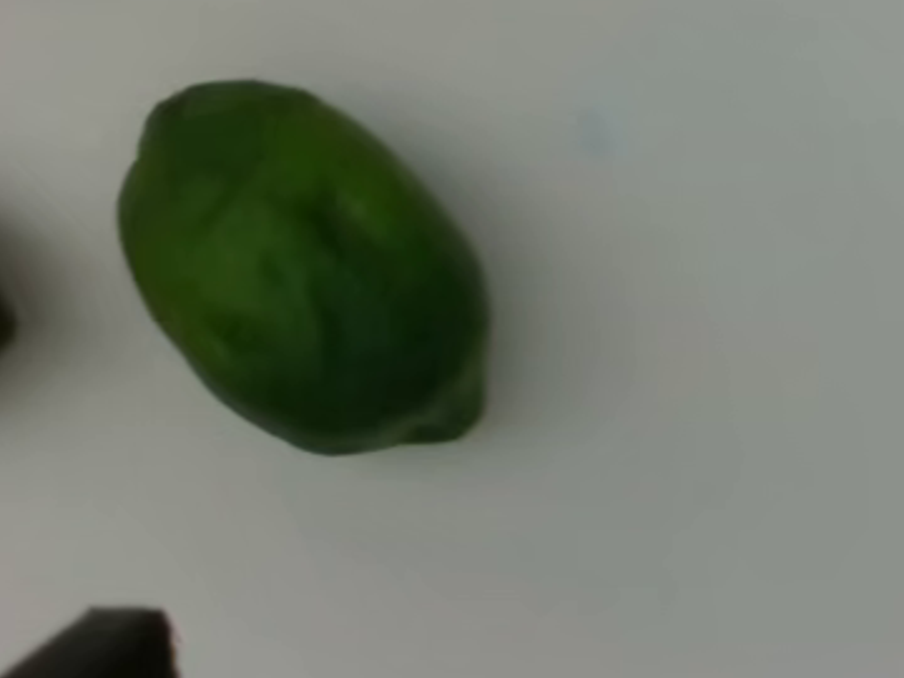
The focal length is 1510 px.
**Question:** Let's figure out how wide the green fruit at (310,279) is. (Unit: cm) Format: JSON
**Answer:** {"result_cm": 5.6}

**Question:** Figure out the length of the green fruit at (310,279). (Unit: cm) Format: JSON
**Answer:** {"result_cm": 8.8}

